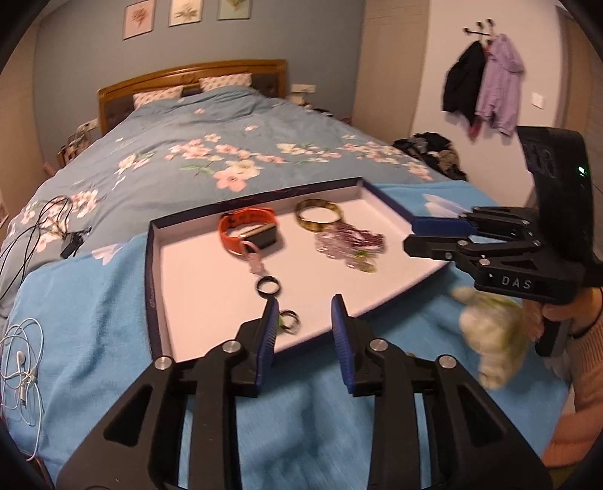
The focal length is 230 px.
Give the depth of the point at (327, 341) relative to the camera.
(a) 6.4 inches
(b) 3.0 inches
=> (a) 6.4 inches
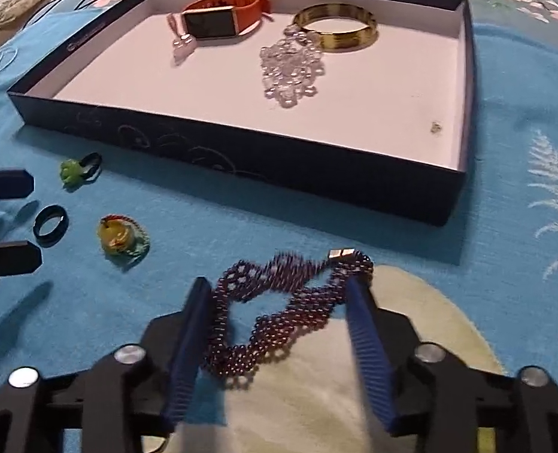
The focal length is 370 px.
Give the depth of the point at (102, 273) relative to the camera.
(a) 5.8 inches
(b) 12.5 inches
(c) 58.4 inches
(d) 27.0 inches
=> (a) 5.8 inches
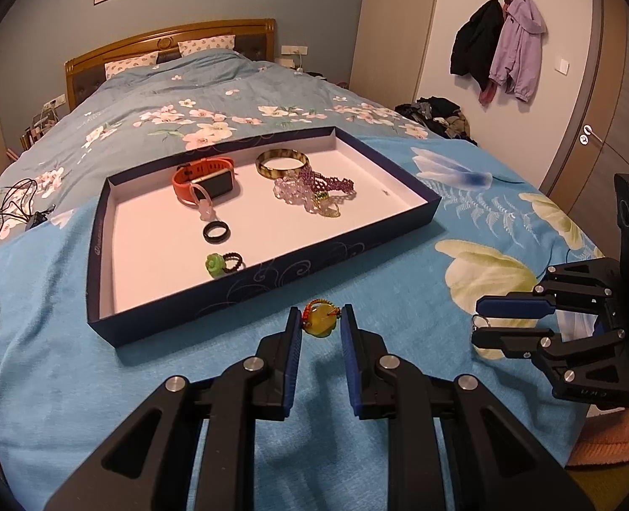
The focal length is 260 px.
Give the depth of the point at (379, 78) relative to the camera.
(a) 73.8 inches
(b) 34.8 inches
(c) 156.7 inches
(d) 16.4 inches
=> (a) 73.8 inches
